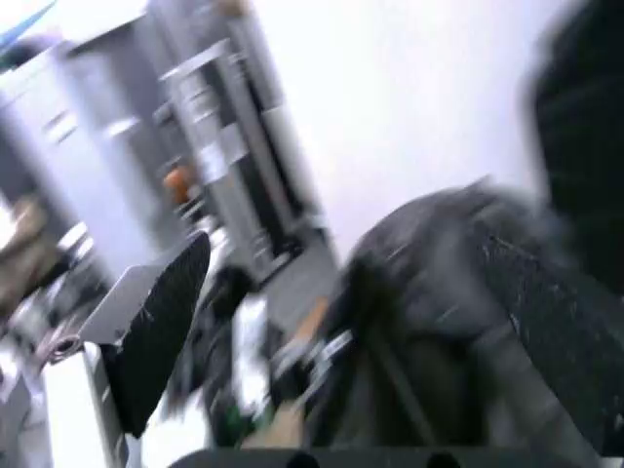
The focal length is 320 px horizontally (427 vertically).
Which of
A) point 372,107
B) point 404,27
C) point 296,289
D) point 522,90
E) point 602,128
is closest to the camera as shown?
point 602,128

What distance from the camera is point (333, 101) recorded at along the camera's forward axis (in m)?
0.731

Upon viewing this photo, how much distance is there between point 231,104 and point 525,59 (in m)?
1.134

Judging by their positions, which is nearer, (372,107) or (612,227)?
(612,227)

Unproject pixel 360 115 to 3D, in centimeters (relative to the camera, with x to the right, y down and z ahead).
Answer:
(11.3, -19.4, 68.3)

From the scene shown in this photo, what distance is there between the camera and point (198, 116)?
127.6cm

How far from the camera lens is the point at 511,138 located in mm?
458

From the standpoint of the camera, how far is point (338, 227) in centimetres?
95.2

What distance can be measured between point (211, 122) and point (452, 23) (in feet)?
3.449

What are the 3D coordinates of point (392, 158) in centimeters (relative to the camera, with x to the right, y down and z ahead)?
(17.8, -12.1, 66.4)

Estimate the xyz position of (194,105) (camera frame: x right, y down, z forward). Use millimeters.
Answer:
(-454, -389, 1263)

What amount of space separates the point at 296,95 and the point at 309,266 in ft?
2.070

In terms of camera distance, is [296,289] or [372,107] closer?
[372,107]

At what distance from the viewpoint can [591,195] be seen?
0.367 metres

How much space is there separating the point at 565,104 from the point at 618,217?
12.9cm

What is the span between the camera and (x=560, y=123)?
0.348 metres

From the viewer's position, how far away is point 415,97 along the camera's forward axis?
0.557 metres

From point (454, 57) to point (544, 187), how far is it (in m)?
0.195

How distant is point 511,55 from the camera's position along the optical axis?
16.25 inches

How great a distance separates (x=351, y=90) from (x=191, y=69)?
836mm

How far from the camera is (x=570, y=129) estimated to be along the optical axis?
0.347m

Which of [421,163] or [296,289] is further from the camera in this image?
[296,289]

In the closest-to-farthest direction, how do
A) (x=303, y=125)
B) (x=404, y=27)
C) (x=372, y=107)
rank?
(x=404, y=27), (x=372, y=107), (x=303, y=125)
